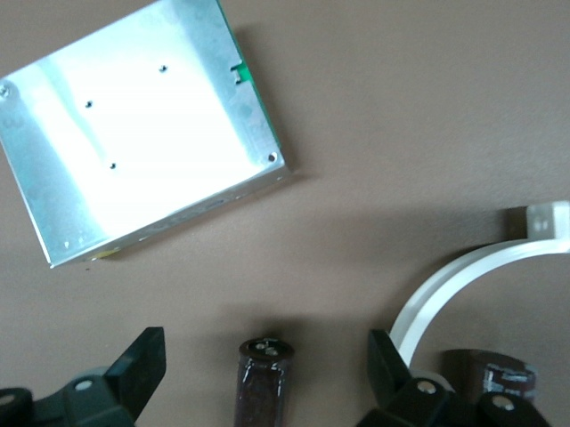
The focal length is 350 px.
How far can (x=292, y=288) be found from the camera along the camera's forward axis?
0.656 ft

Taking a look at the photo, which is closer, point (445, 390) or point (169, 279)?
point (445, 390)

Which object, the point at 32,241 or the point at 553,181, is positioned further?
the point at 32,241

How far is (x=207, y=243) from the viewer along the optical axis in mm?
204

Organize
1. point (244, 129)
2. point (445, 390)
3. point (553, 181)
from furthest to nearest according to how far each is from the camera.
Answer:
1. point (553, 181)
2. point (244, 129)
3. point (445, 390)

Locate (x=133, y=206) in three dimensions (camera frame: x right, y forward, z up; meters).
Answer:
(-0.076, 0.168, 0.005)

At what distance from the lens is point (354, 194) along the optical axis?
0.20 m

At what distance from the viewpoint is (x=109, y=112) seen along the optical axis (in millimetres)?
169

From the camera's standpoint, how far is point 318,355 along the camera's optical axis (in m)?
0.20

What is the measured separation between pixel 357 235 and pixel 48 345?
202 millimetres

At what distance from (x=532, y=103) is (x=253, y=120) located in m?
0.15

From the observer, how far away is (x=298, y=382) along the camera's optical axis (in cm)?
20.0

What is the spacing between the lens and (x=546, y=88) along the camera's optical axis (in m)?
0.19

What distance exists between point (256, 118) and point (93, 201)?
0.09m

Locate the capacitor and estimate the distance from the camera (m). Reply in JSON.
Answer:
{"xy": [262, 381], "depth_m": 0.176}

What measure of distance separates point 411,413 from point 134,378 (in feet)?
0.31

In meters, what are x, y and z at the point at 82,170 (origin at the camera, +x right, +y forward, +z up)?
(-0.102, 0.170, 0.023)

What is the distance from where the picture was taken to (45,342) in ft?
0.70
